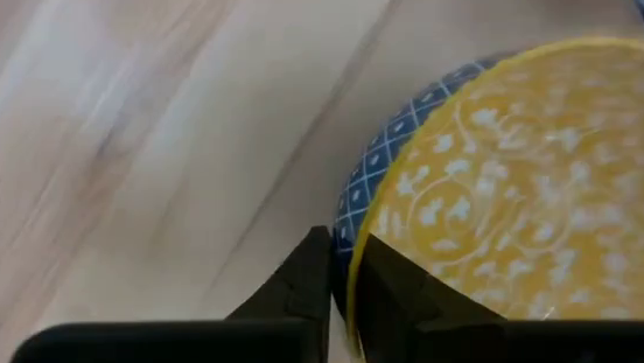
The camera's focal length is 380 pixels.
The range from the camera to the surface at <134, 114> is twelve centimetres.
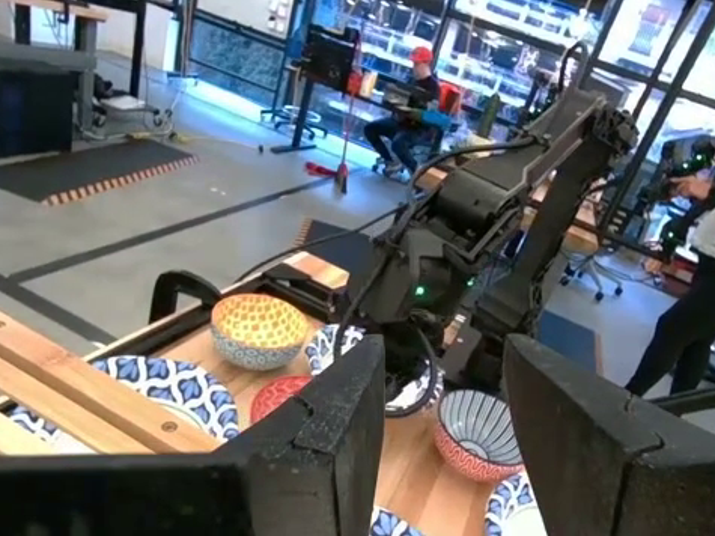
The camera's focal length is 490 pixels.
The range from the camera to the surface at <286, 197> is three hundred sixty-nine centimetres.
